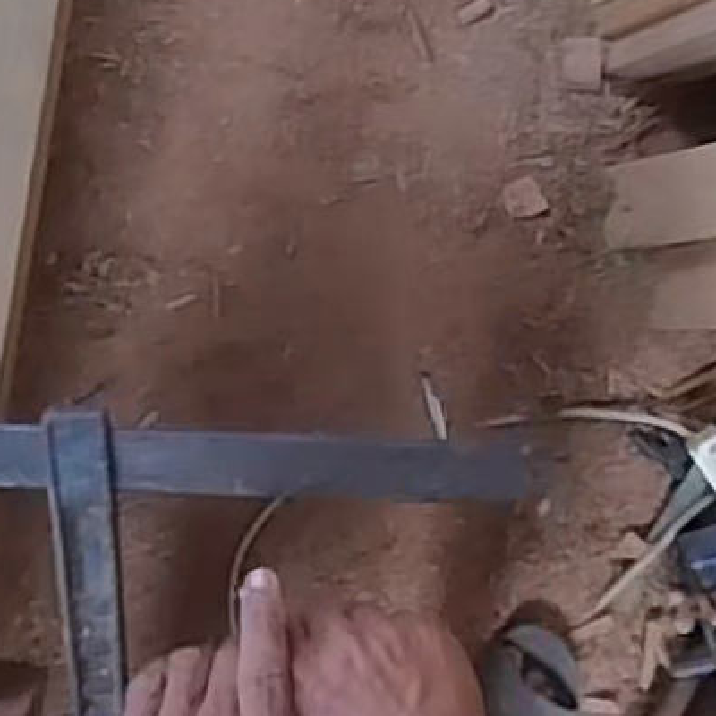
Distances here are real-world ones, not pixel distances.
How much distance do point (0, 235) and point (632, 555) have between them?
879 millimetres

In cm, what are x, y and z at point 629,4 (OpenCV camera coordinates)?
(28.2, -36.9, 114.4)

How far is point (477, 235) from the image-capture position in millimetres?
1198

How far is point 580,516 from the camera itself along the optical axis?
1.206m

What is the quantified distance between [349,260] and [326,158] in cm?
11.5

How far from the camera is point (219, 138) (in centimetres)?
119.8

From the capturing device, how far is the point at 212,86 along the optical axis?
3.929ft

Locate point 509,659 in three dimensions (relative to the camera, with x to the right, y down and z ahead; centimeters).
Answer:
(15.5, 30.9, 119.4)

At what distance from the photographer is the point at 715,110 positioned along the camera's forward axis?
1.297 meters

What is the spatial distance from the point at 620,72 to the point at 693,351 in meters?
0.312

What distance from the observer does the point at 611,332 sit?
3.950ft

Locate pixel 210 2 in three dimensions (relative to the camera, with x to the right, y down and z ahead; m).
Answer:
(-0.164, -0.394, 1.200)

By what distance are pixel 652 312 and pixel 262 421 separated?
0.431 metres

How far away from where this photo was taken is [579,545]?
120.1cm

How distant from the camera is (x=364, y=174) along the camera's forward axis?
3.986 feet

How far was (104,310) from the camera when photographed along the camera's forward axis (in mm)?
1193
